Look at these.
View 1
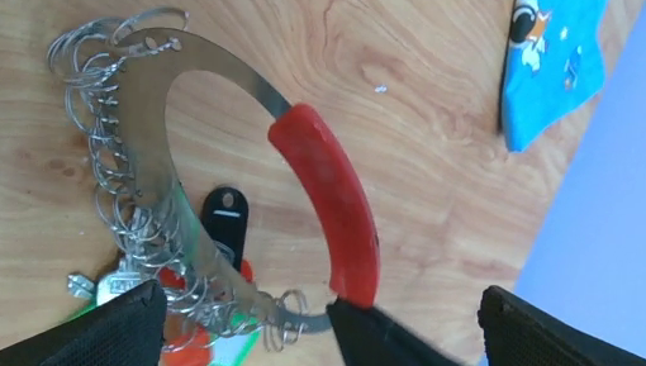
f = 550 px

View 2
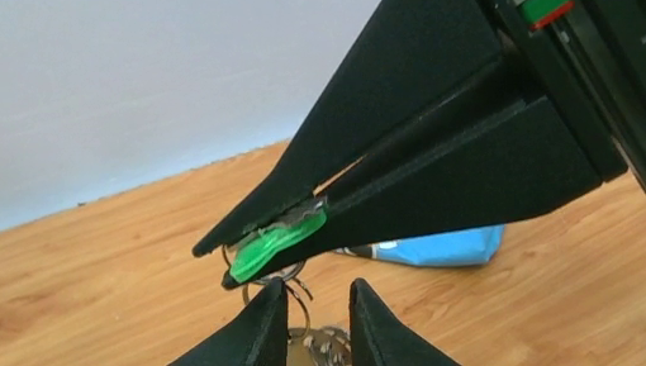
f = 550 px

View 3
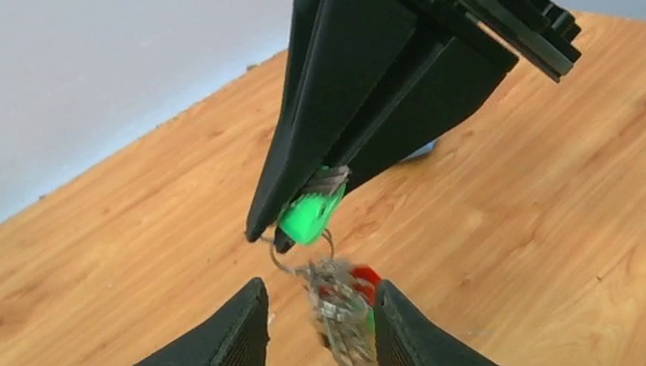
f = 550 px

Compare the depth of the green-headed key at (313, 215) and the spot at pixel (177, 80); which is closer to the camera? the green-headed key at (313, 215)
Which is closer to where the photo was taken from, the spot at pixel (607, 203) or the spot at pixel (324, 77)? the spot at pixel (324, 77)
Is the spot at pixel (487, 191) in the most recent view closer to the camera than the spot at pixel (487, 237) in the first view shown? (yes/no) yes
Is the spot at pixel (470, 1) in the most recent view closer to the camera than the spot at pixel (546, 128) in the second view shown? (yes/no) no
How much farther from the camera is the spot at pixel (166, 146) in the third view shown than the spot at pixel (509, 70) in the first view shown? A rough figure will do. 20 centimeters
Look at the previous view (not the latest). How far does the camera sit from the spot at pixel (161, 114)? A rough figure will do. 63 centimeters
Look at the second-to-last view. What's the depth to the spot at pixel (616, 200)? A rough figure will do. 53 centimeters
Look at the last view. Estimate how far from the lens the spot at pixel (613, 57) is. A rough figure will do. 56 centimeters
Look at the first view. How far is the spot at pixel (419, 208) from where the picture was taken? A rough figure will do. 42 centimeters
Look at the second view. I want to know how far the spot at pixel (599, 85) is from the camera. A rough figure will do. 10 centimeters
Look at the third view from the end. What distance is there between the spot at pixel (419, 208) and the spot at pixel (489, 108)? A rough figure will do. 11 centimeters
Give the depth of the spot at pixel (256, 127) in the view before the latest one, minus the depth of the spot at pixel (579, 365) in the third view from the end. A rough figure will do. 62 centimeters
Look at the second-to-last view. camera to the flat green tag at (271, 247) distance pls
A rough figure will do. 11 centimeters
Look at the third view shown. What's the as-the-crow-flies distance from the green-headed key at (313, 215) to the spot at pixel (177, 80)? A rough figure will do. 59 centimeters
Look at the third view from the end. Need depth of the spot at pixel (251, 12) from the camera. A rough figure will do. 22 centimeters
